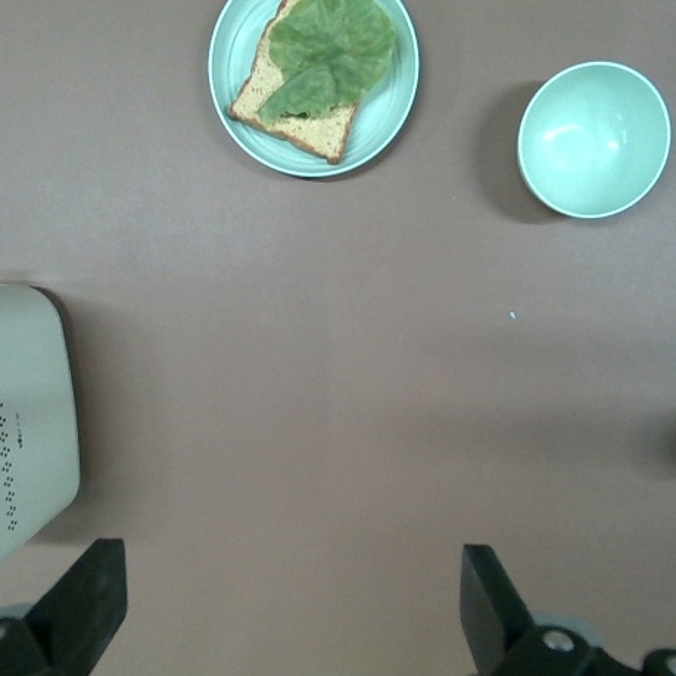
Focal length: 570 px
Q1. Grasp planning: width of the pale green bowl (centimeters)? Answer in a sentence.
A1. The real width of the pale green bowl is roughly 13.0 cm.

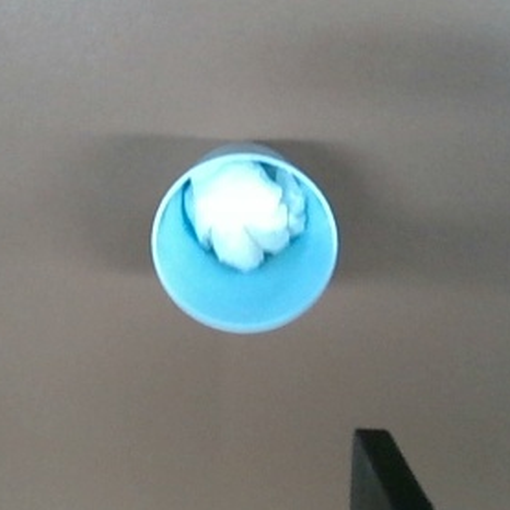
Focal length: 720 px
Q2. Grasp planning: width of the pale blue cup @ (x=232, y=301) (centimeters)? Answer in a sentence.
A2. The real width of the pale blue cup @ (x=232, y=301) is roughly 8.3 cm.

